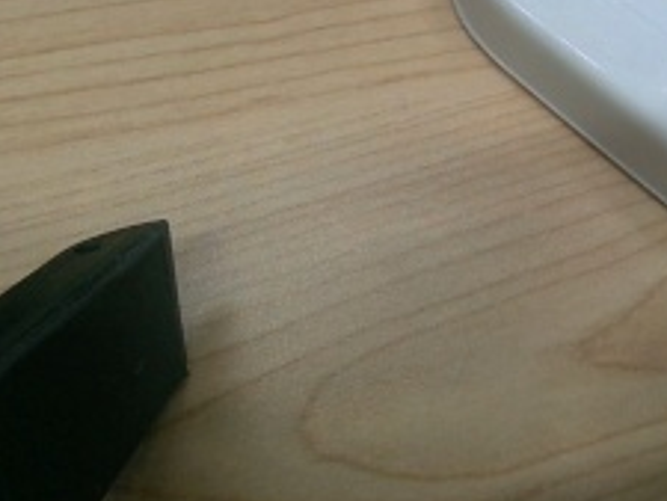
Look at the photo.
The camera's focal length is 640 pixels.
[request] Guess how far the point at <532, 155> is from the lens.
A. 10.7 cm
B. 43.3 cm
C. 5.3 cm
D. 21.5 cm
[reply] A. 10.7 cm
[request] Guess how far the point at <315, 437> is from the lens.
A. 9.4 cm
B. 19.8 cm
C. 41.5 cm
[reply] A. 9.4 cm
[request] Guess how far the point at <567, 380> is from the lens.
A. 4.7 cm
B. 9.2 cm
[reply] B. 9.2 cm
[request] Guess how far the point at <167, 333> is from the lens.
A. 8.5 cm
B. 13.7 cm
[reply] A. 8.5 cm
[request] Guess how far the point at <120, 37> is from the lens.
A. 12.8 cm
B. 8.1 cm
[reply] A. 12.8 cm
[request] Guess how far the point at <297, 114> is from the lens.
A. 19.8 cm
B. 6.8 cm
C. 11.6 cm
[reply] C. 11.6 cm
